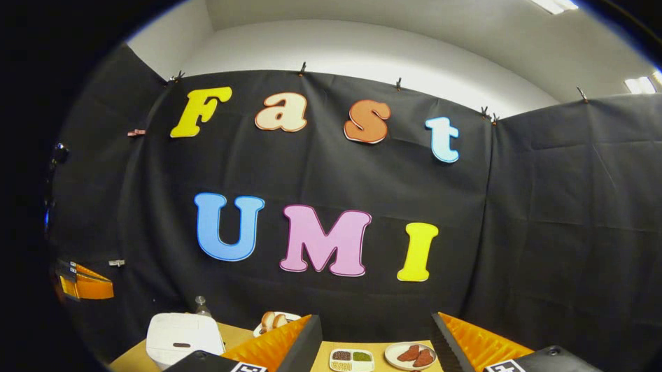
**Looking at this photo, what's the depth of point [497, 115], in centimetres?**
104

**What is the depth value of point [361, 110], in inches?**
39

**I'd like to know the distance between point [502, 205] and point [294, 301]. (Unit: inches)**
43

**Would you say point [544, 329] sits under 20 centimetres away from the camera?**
no

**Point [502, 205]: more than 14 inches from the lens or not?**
yes

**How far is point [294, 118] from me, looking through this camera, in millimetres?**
975

